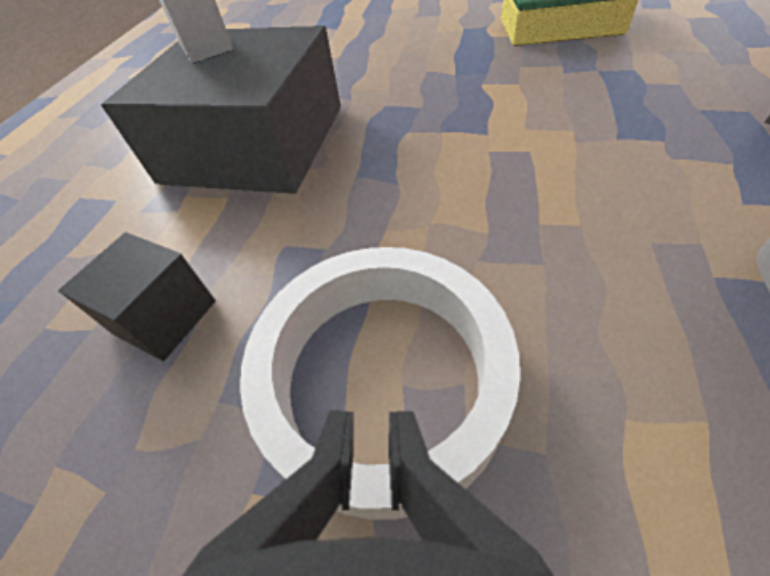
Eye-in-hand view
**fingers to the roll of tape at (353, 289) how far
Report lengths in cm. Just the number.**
7.8

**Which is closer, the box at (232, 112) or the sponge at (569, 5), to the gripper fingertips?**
box

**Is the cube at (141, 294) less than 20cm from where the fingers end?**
yes

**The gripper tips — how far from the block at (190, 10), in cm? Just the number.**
24.3

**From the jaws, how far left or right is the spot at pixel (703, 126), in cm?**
19.9 right

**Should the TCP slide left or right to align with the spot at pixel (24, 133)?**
left

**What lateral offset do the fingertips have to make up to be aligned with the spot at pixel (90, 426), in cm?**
11.5 left

